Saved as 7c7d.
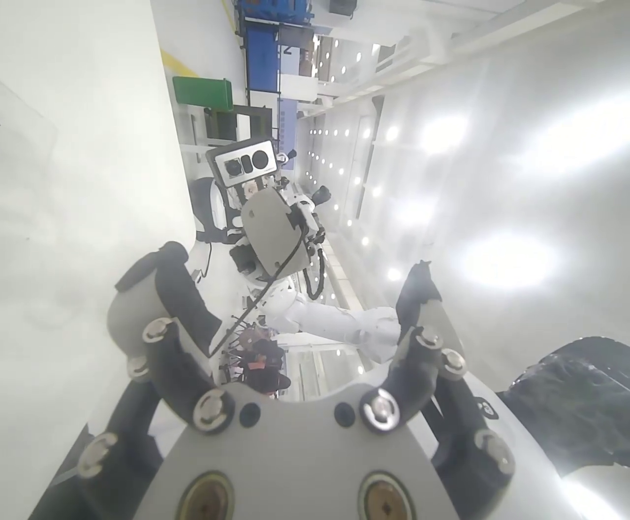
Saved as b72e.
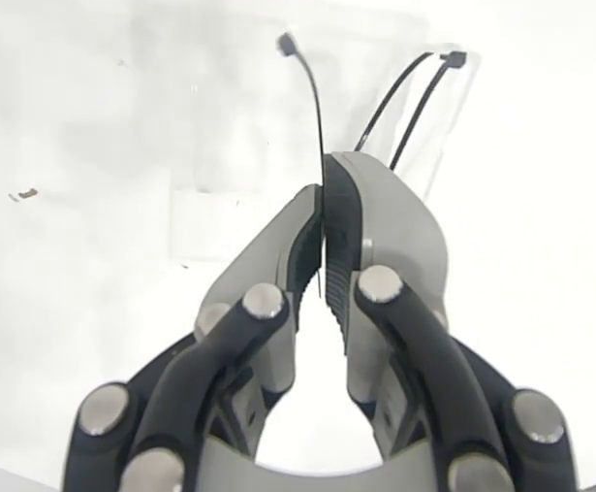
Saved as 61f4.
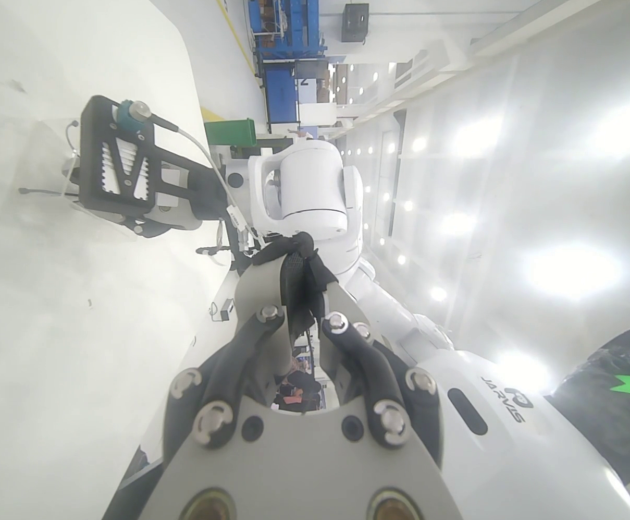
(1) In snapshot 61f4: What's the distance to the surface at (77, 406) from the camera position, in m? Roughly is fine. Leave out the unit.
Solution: 0.2
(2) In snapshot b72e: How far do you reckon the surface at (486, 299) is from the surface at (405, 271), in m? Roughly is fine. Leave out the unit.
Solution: 0.2
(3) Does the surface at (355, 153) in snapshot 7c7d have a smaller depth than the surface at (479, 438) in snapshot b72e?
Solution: No
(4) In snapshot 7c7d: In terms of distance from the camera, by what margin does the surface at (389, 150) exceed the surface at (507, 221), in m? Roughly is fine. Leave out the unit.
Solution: 1.9
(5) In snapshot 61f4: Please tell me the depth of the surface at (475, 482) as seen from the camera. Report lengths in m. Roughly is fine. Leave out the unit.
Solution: 0.3
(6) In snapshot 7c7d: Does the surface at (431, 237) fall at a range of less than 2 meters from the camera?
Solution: No
